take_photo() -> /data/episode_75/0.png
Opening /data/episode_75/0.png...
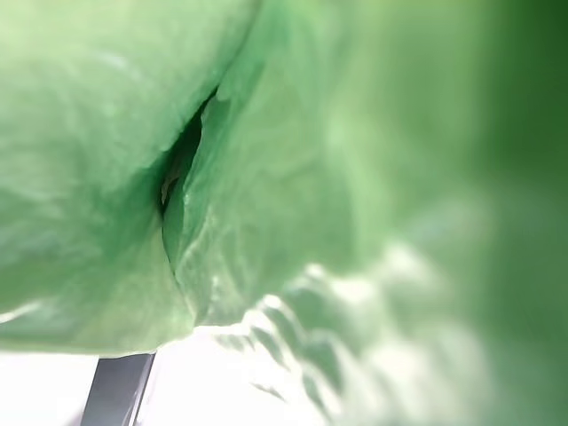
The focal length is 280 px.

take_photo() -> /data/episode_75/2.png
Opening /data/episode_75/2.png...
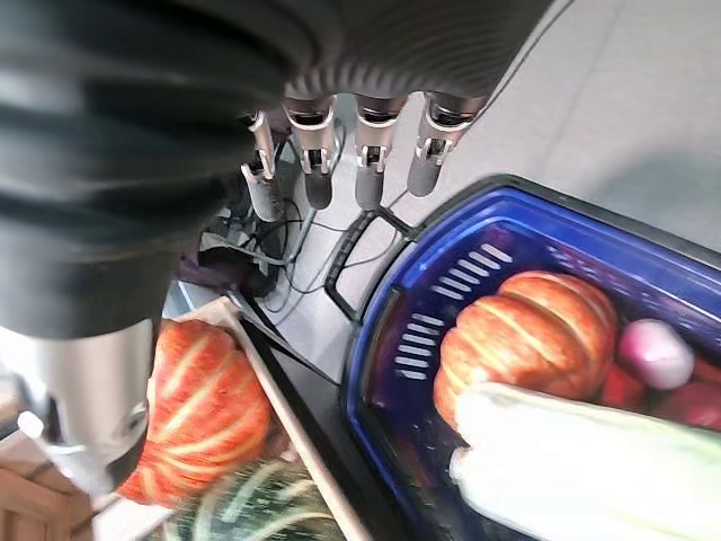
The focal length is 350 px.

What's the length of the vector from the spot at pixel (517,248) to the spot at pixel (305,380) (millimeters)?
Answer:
306
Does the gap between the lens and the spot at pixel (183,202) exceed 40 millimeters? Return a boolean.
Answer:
true
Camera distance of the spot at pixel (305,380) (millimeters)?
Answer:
463
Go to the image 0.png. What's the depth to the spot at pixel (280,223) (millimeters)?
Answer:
50
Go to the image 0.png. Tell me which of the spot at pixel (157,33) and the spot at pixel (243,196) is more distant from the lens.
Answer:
spot at pixel (243,196)
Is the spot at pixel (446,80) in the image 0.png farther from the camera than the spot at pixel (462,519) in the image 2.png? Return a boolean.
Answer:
false
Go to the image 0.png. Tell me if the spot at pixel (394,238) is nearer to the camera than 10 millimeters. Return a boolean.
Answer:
false
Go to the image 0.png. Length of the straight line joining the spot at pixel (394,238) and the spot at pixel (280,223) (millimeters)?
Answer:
22
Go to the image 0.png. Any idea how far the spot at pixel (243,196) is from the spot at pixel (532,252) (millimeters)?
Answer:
42
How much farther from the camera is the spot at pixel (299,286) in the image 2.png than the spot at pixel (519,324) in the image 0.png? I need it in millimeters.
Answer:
1184
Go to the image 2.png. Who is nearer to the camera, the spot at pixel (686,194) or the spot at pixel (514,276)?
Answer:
spot at pixel (514,276)
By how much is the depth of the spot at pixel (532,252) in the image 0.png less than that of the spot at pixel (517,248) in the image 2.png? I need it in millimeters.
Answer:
384
